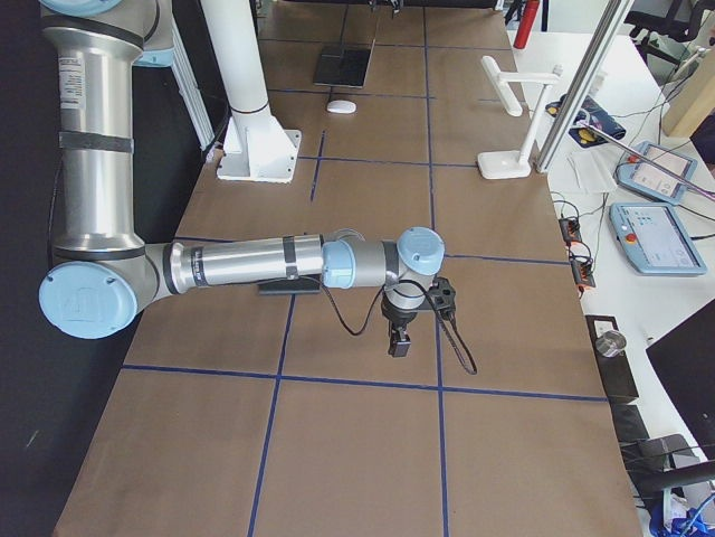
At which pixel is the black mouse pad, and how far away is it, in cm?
(287, 285), 115.1 cm
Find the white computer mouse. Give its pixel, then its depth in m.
(341, 106), 1.630 m
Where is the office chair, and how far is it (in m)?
(655, 24), 3.109 m
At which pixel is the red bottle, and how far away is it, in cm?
(528, 16), 199.8 cm
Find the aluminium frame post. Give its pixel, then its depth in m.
(613, 17), 1.017 m
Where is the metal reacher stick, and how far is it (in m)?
(671, 170), 1.533 m
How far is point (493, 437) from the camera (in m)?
0.940
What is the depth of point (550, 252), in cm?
124.6
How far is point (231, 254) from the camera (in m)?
0.743
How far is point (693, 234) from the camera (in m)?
1.409
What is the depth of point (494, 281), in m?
1.187
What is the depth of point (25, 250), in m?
0.803
